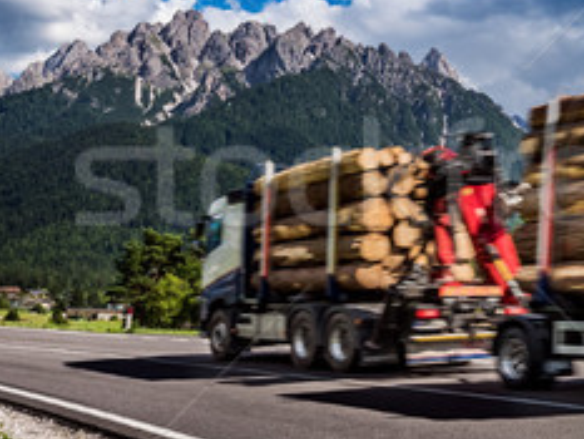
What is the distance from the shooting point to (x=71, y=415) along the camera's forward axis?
9.76m

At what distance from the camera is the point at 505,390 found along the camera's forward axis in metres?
11.2

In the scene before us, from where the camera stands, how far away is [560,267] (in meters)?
11.0

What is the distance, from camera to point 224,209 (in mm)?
18352

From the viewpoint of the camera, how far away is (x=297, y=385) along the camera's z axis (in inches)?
489

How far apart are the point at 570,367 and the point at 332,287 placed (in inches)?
196

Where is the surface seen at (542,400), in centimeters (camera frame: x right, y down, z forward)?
(285, 206, 989)

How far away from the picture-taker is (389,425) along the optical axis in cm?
834

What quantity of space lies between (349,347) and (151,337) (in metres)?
17.2

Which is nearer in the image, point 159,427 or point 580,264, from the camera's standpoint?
point 159,427

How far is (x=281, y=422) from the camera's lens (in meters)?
8.79

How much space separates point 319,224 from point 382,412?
6573 millimetres

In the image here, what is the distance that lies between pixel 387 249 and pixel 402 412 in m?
5.54

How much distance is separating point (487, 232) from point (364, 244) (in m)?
2.03

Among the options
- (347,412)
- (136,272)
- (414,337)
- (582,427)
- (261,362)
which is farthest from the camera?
(136,272)

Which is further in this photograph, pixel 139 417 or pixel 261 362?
pixel 261 362

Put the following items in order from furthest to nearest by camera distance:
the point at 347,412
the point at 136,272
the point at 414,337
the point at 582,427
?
1. the point at 136,272
2. the point at 414,337
3. the point at 347,412
4. the point at 582,427

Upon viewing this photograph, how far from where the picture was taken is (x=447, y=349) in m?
13.5

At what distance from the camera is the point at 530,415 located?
28.7 ft

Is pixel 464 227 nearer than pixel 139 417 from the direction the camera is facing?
No

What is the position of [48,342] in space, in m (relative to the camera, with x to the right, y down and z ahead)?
(-6.55, 3.34, 25.78)

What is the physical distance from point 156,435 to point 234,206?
10005 mm

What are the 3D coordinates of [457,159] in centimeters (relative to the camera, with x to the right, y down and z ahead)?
(265, -96, 1397)
